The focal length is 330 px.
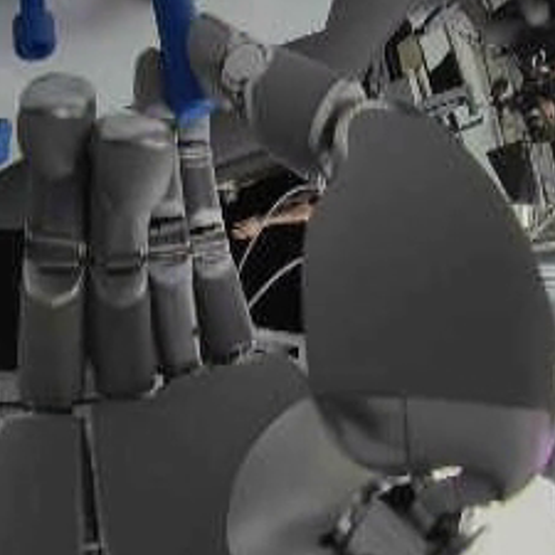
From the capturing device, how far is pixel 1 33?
0.08m

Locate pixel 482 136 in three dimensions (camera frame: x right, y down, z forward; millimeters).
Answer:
(2062, -998, 2804)

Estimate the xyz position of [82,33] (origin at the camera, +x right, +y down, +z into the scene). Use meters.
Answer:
(-0.081, -0.076, 0.103)

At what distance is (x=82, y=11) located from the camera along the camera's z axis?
9.1 centimetres

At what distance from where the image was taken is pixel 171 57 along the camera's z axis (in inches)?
3.79

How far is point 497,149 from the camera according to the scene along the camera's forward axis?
105.03 inches

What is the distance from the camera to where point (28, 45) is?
66 mm

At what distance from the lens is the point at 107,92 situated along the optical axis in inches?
6.52

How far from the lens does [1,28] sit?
77mm

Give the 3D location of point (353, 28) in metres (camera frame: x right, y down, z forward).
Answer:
(0.061, -0.149, 0.217)

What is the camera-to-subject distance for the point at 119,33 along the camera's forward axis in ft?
0.38

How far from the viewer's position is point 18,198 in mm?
314
